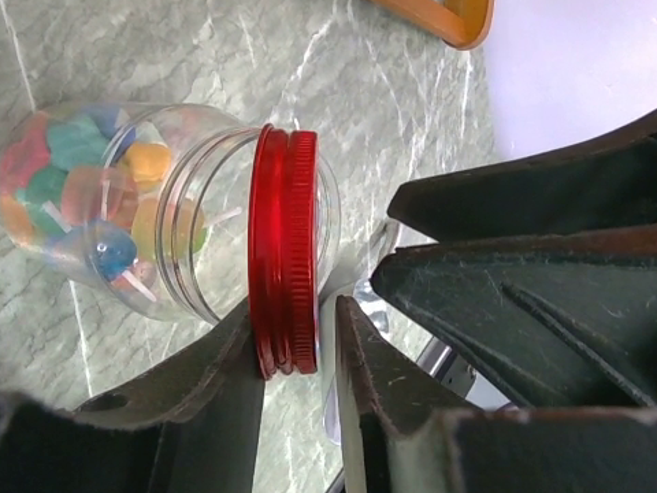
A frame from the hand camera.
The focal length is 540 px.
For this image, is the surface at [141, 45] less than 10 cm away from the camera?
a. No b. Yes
a. No

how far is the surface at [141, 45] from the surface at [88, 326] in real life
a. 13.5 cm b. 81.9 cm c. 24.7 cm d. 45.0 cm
a. 13.5 cm

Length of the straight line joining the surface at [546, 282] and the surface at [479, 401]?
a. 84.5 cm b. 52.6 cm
b. 52.6 cm

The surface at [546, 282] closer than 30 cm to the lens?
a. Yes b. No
a. Yes

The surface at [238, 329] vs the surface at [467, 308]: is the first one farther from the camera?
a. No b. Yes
a. No

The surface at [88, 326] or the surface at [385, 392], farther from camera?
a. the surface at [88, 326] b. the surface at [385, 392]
a. the surface at [88, 326]

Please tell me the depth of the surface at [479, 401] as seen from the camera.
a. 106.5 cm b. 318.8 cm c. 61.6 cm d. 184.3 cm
c. 61.6 cm

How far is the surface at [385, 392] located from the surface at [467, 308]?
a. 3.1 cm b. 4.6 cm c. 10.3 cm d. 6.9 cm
d. 6.9 cm

